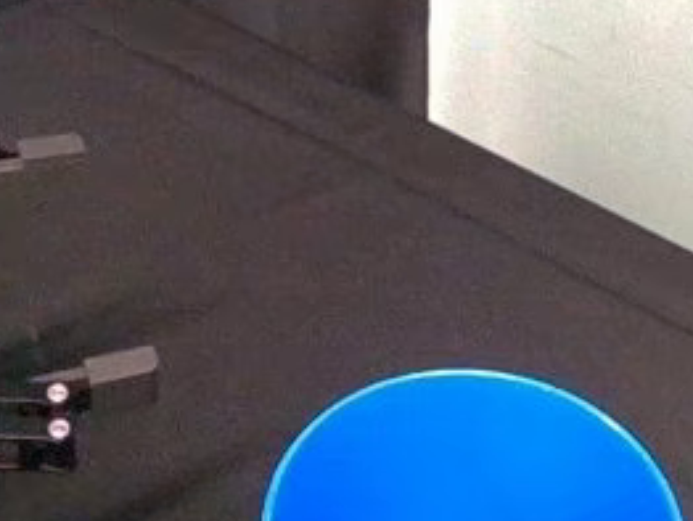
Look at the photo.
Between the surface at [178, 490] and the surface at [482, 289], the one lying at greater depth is the surface at [482, 289].
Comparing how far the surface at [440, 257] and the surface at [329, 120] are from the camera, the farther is the surface at [329, 120].
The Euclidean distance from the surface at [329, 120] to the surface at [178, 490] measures 28.0 cm.
